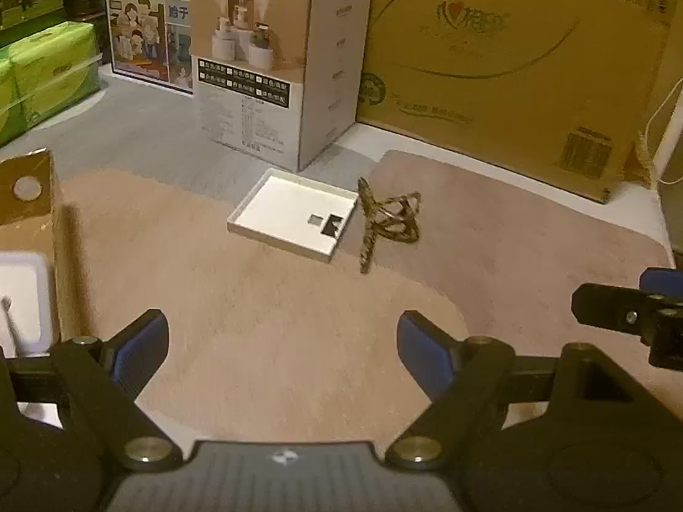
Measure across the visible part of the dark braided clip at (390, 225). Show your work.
Real size ≈ 4.7 cm
Edges: (364, 226), (418, 224)
Size in pixels = sqrt((418 - 364)^2 + (226 - 224)^2) = 54 px
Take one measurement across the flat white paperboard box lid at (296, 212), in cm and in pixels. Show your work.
Real size ≈ 9.1 cm
Edges: (245, 196), (345, 229)
Size in pixels = sqrt((345 - 245)^2 + (229 - 196)^2) = 105 px
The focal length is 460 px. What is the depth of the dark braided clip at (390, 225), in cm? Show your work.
Distance from the camera = focal length * real size / size in pixels = 460 * 4.7 / 54 = 40.0 cm
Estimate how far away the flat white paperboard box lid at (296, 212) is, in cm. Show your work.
Distance from the camera = focal length * real size / size in pixels = 460 * 9.1 / 105 = 39.9 cm
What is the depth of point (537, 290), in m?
0.331
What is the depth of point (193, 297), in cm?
31.3
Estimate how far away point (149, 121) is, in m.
0.505
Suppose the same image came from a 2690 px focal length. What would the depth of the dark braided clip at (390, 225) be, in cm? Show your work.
Distance from the camera = focal length * real size / size in pixels = 2690 * 4.7 / 54 = 234.1 cm
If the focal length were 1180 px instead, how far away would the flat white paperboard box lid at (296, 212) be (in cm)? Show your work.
Distance from the camera = focal length * real size / size in pixels = 1180 * 9.1 / 105 = 102.3 cm
